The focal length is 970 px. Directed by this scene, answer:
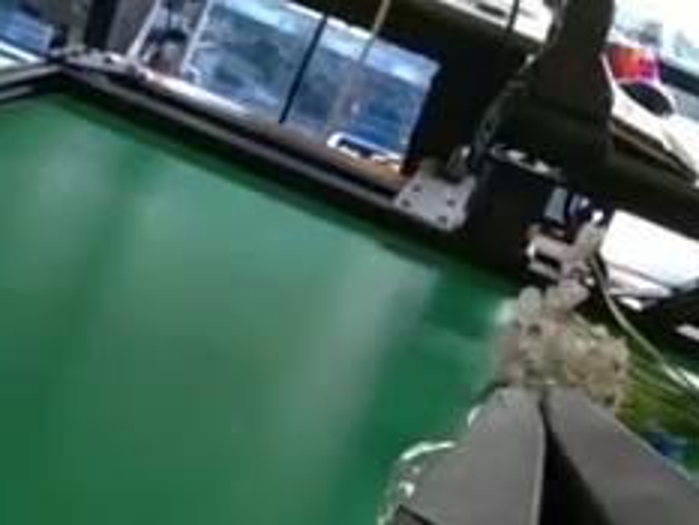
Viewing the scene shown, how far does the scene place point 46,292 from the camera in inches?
19.93

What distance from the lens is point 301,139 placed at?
0.889 meters

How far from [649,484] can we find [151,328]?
0.454m

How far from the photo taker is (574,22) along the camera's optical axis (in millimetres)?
717

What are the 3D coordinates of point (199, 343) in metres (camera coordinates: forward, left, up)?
(0.514, 0.077, -0.042)

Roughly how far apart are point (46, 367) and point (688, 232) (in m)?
0.883

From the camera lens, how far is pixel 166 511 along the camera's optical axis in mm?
386

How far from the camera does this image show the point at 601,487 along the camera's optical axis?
7.7cm

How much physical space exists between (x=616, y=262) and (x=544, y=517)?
779mm

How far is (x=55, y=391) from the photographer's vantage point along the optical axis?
16.97 inches

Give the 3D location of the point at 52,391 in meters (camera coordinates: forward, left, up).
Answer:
(0.430, 0.127, -0.056)

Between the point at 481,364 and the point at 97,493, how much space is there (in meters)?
0.298

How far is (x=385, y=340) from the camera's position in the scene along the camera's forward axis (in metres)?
0.600

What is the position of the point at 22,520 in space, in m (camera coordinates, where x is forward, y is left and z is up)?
(0.355, 0.115, -0.092)

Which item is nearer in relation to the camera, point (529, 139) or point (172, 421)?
point (172, 421)

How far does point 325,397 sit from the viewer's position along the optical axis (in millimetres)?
511

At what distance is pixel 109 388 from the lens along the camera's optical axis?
448mm

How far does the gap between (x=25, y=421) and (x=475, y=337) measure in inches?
13.03

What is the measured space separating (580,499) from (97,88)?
2.571ft
